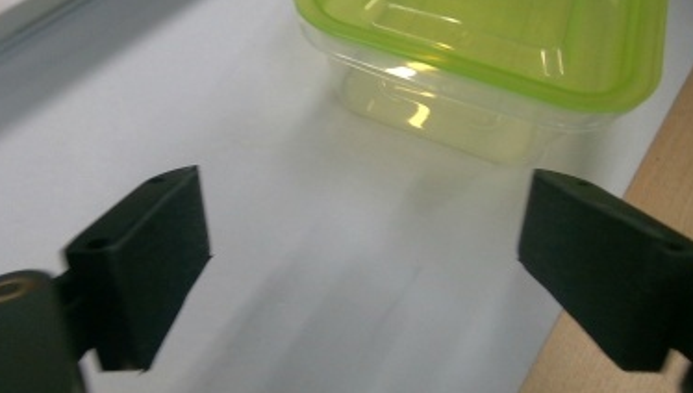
the depth at the box seen at <490, 49>? Report lengths in m. -> 0.187 m
From the box seen at <490, 49>, how far is the spot at <265, 245>? Report lengths in m. -> 0.135 m
Estimate the distance that separates the spot at <206, 78> and the spot at <541, 36>. Report lengths in m. -> 0.157 m
Do you think the spot at <541, 36> or the spot at <280, 217> is closer to the camera? -> the spot at <280, 217>
How distant is the spot at <510, 271> from the spot at <580, 182>? Report lengths in m. -> 0.057 m
hey which is further back, the spot at <301, 50> or the spot at <580, 182> -> the spot at <301, 50>
Work out how far the spot at <510, 271> is from the camera's viewpoint. Report lengths in m. -> 0.139 m
